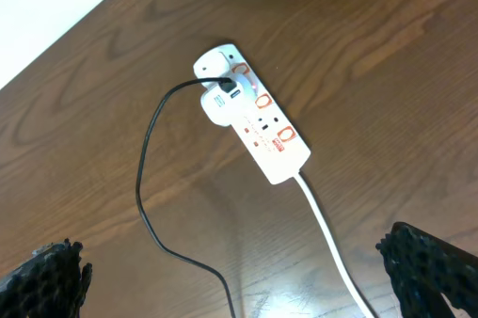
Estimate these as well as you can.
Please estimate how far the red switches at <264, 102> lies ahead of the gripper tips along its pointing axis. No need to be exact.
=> 0.32 metres
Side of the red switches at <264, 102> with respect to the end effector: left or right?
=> right
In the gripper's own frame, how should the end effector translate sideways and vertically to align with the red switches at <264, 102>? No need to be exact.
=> right: 0.05 metres and down: 0.04 metres
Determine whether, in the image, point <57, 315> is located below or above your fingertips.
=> below
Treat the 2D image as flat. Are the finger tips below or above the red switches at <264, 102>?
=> below
